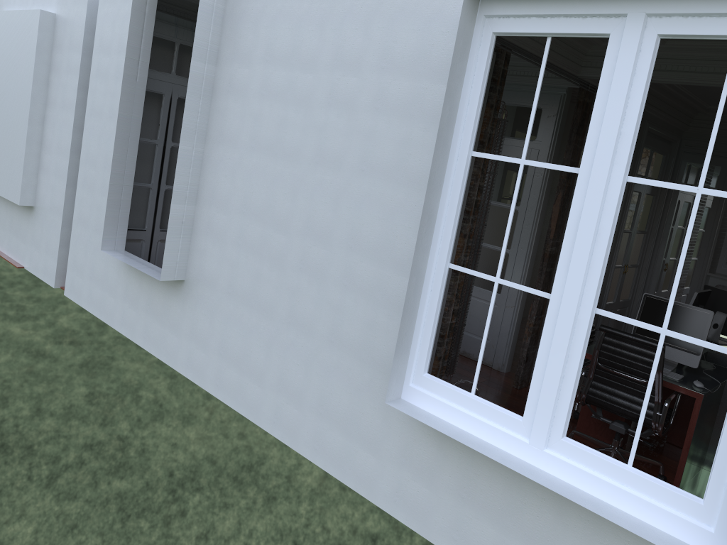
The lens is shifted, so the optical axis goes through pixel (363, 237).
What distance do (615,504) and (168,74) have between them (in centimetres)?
526

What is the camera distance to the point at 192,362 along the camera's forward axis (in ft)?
15.2

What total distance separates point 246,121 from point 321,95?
0.73 metres

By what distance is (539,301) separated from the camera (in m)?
5.63

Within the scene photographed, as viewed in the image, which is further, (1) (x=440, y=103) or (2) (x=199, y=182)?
(2) (x=199, y=182)

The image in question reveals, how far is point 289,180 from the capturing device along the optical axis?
13.0 feet

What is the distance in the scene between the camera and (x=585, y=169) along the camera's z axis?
259 centimetres

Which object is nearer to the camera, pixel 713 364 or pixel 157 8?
pixel 713 364

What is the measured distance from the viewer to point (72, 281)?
5998 millimetres

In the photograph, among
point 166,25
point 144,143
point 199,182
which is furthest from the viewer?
point 144,143

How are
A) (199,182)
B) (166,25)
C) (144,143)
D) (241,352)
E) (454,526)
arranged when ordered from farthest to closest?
(144,143)
(166,25)
(199,182)
(241,352)
(454,526)

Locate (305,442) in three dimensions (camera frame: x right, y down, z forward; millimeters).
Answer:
(-353, 1251, 3833)

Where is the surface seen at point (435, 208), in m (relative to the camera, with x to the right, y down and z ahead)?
(0.35, -0.14, 3.03)

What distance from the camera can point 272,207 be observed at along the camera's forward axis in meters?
4.08

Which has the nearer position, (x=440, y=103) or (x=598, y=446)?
(x=440, y=103)

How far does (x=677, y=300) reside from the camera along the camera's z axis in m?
9.06

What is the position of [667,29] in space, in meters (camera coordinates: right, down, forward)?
(1.15, -0.79, 2.39)

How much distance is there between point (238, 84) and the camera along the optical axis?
434 cm

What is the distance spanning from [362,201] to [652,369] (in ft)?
5.74

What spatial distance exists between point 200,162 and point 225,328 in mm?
1221

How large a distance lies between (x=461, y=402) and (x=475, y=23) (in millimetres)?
1779

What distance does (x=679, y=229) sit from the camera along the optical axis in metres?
8.56

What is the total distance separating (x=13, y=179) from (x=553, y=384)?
240 inches
